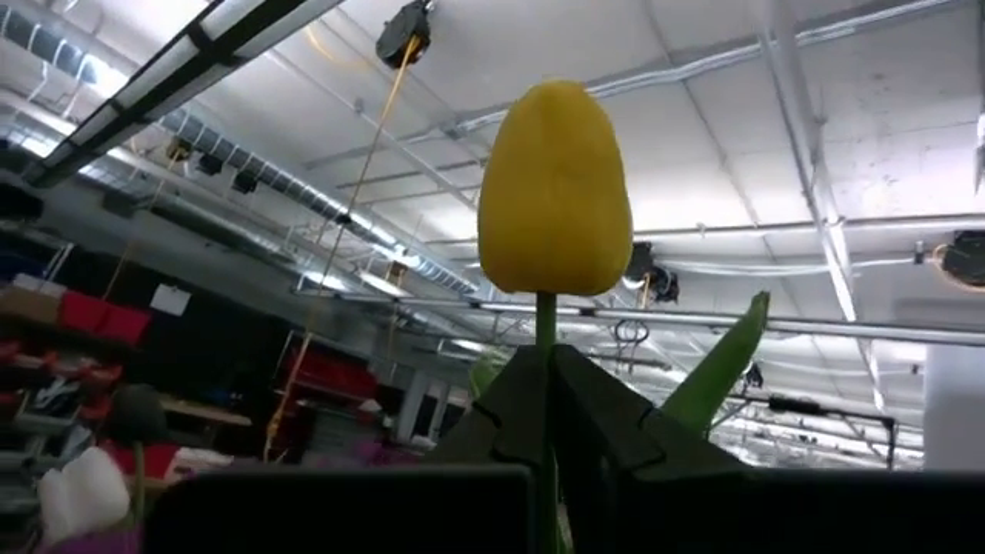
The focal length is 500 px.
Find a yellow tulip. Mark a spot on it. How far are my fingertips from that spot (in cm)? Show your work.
Where the fingertips would meet: pixel (542, 364), depth ≈ 10.9 cm
Yellow tulip: pixel (554, 190), depth ≈ 10.0 cm
Forward = object depth - fingertip depth = 10.0 - 10.9 = -0.9 cm
Right of the fingertips ≈ 0.2 cm
Down from the fingertips ≈ -3.7 cm
Distance = √(forward² + right² + down²) = √((-0.9)² + 0.2² + (-3.7)²) = 3.8 cm
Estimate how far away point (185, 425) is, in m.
3.80
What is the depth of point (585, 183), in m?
0.10
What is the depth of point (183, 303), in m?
4.32
